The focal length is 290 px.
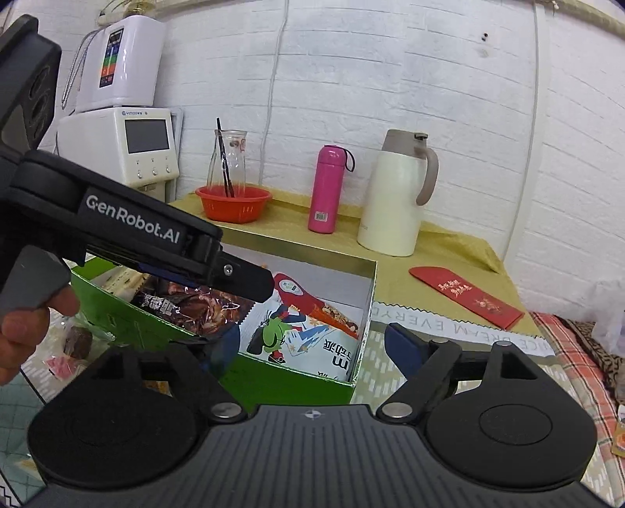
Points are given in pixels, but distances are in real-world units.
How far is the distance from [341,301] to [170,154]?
0.709 metres

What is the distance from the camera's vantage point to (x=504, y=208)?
0.605 metres

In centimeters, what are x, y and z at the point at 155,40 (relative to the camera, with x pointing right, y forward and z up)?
(-46.6, 59.0, 63.0)

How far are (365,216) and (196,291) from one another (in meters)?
0.446

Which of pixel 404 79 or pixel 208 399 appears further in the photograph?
pixel 404 79

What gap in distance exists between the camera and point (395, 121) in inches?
24.55

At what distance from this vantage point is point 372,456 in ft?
0.136

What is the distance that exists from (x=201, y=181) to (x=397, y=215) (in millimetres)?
584

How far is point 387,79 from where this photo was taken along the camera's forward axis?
594mm

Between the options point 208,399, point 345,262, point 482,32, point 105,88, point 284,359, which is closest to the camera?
point 208,399

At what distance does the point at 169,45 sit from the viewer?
27.57 inches

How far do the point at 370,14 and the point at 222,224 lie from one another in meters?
0.648

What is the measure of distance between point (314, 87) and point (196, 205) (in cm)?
43.8

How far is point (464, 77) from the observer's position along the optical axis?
1.757 ft

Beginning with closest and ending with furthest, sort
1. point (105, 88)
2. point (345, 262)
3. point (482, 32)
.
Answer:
point (345, 262), point (482, 32), point (105, 88)

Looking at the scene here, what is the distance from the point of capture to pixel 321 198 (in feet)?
2.151

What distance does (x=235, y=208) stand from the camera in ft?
2.041

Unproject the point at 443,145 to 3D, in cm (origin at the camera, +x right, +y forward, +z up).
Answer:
(30.8, 60.8, 25.9)

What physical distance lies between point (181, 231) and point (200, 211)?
653 mm

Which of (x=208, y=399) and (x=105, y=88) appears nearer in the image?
(x=208, y=399)

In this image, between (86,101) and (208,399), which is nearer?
(208,399)

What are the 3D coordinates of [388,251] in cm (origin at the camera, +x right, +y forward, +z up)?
(15.8, 60.1, 0.6)

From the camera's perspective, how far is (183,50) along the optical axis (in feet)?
2.286
